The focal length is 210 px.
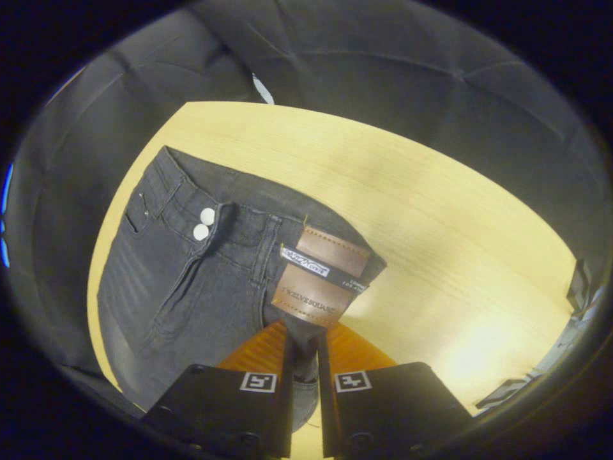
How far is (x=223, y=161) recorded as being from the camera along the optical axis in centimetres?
21.8

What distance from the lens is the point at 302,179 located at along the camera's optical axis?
188mm

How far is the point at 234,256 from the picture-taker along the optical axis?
0.528ft

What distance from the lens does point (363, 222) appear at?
0.554 feet

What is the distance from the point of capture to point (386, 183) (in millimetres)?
171

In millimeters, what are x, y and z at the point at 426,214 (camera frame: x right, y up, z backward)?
(102, 18, -158)

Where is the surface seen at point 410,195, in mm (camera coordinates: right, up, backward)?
(89, 36, -164)

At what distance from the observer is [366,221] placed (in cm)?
16.9

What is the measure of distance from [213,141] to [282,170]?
0.122 m

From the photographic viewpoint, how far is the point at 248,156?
21.0 centimetres

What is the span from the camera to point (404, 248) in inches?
6.19

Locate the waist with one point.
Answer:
(218,217)

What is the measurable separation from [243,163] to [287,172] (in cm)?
5.4
